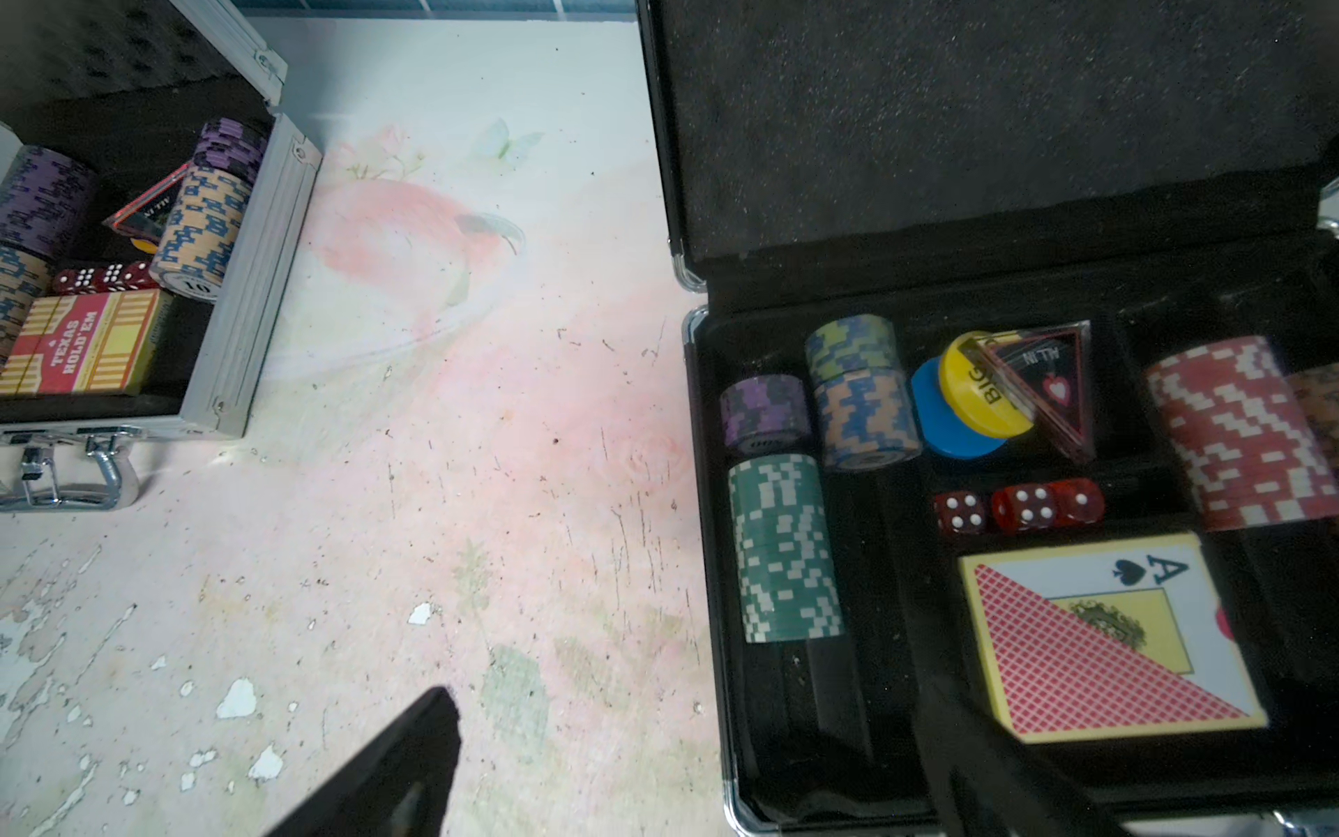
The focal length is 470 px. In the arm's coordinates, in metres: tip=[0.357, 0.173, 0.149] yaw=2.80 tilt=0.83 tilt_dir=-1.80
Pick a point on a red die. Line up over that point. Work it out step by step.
Red die: at (1020, 503)
Spot straight below the gripper: (707, 648)
Offset right in the image ≈ 0.136 m
Offset up in the image ≈ 0.056 m
Image right, in the arm's axes = (cos(yaw), sin(yaw)) = (cos(2.80), sin(2.80)) = (-0.942, 0.335)
Image up, in the arm's axes = (-sin(yaw), cos(yaw)) = (-0.335, -0.942)
Move = offset right × image right + offset up × image up = 0.136 × (-0.942, 0.335) + 0.056 × (-0.335, -0.942) = (-0.147, -0.007) m
New position = tip + move = (0.357, 0.173) + (-0.147, -0.007) = (0.210, 0.166) m
Distance to move = √((-0.147)² + (-0.007)²) = 0.147 m
Lined up before moving (within 0.02 m)? 0.147 ≥ 0.02, so no
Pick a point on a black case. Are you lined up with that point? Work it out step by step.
Black case: at (950, 167)
Spot straight below the gripper: (707, 648)
Offset right in the image ≈ 0.116 m
Offset up in the image ≈ 0.190 m
Image right, in the arm's axes = (cos(yaw), sin(yaw)) = (cos(2.80), sin(2.80)) = (-0.942, 0.335)
Image up, in the arm's axes = (-sin(yaw), cos(yaw)) = (-0.335, -0.942)
Move = offset right × image right + offset up × image up = 0.116 × (-0.942, 0.335) + 0.190 × (-0.335, -0.942) = (-0.173, -0.140) m
New position = tip + move = (0.357, 0.173) + (-0.173, -0.140) = (0.184, 0.033) m
Distance to move = √((-0.173)² + (-0.140)²) = 0.223 m
Lined up (within 0.02 m)? 0.223 ≥ 0.02, so no
